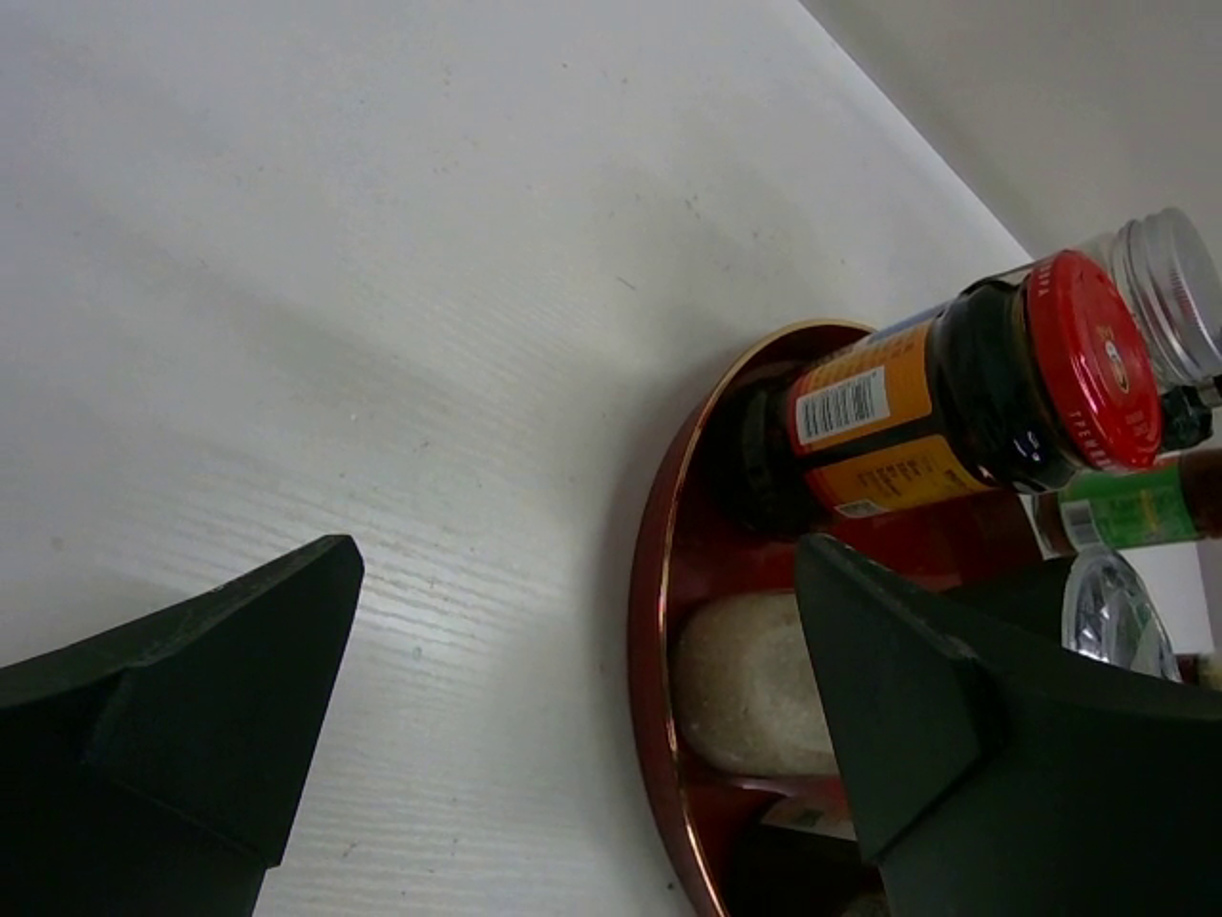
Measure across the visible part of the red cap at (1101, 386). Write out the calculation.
Real size ≈ 6.2 cm
Opposite edges: (1057, 253), (1129, 469)
Apparent size = √((1129 − 1057)² + (469 − 253)²) = 228 px
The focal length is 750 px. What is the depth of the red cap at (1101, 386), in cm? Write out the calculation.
Distance = focal length × real size ÷ apparent size = 750 × 6.2 ÷ 228 = 20.4 cm
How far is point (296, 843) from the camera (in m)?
0.179
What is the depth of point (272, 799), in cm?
11.2
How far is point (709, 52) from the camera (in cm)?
37.5
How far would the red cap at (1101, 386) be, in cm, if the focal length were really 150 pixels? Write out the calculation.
Distance = focal length × real size ÷ apparent size = 150 × 6.2 ÷ 228 = 4.1 cm
